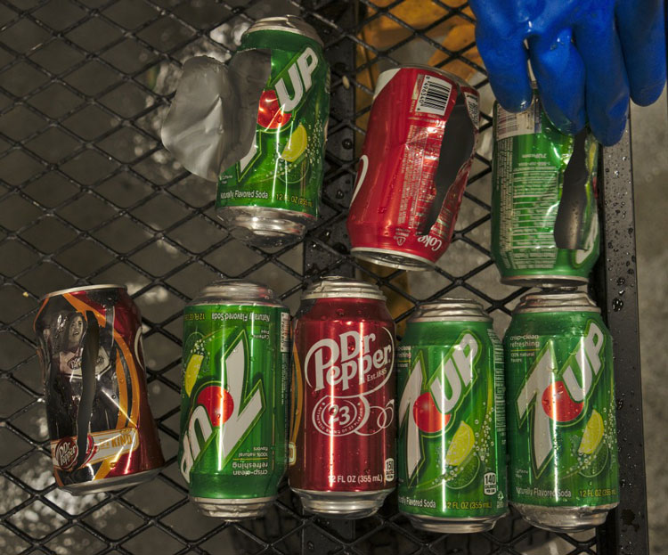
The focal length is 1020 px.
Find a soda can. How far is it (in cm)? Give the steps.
Pixel: (560, 412)
Endpoints: (555, 291), (567, 530)
Apparent size = sqrt((567 - 555)^2 + (530 - 291)^2) = 239 px
Actual size: about 12.1 cm
Depth = focal length * actual size / apparent size = 1020 * 12.1 / 239 = 51.6 cm
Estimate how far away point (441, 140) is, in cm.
53.4
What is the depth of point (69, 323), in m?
0.526
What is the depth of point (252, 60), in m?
0.546
